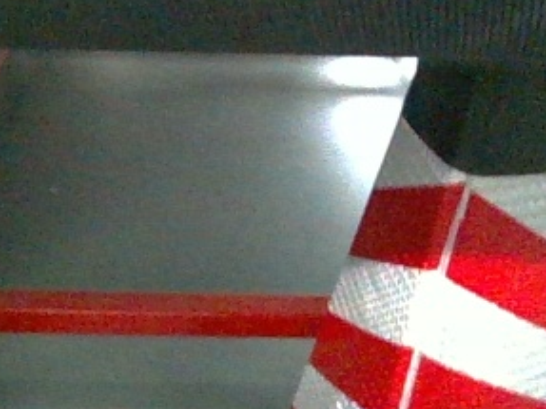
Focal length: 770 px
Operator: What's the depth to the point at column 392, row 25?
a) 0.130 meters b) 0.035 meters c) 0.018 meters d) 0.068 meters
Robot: a) 0.130 meters
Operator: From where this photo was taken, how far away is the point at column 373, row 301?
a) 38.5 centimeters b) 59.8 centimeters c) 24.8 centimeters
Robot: b) 59.8 centimeters
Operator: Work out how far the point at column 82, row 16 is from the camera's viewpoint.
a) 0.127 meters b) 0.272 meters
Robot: a) 0.127 meters
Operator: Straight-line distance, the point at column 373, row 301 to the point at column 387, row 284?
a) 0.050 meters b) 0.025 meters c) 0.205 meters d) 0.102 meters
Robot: b) 0.025 meters
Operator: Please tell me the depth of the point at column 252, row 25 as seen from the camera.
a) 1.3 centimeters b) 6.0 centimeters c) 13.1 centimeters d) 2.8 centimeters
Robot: c) 13.1 centimeters
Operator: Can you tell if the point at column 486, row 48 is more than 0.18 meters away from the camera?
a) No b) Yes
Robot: a) No
